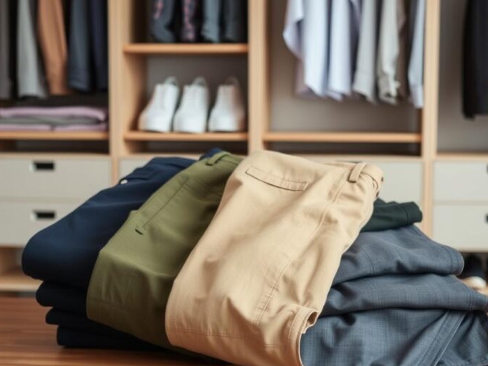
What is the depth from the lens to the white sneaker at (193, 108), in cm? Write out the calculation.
Opposite edges: (198, 76), (191, 133)
Real size parallel to the image plane: about 23.4 cm
Size in the image = sqrt((198 - 191)^2 + (133 - 76)^2) = 57 px
Focal length: about 820 px
Depth = focal length * real size / size in the image = 820 * 23.4 / 57 = 336.6 cm
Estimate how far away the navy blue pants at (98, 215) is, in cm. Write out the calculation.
Opposite edges: (23, 271), (194, 161)
Real size parallel to the image plane: about 27.1 cm
Size in the image = sqrt((194 - 23)^2 + (271 - 161)^2) = 203 px
Depth = focal length * real size / size in the image = 820 * 27.1 / 203 = 109.5 cm
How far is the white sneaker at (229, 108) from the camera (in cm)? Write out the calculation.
Opposite edges: (229, 77), (229, 132)
Real size parallel to the image plane: about 22.5 cm
Size in the image = 132 - 77 = 55 px
Depth = focal length * real size / size in the image = 820 * 22.5 / 55 = 335.5 cm
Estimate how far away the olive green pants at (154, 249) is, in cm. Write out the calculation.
Opposite edges: (219, 151), (150, 343)
Real size parallel to the image plane: about 25.1 cm
Size in the image = sqrt((219 - 150)^2 + (343 - 151)^2) = 204 px
Depth = focal length * real size / size in the image = 820 * 25.1 / 204 = 100.9 cm
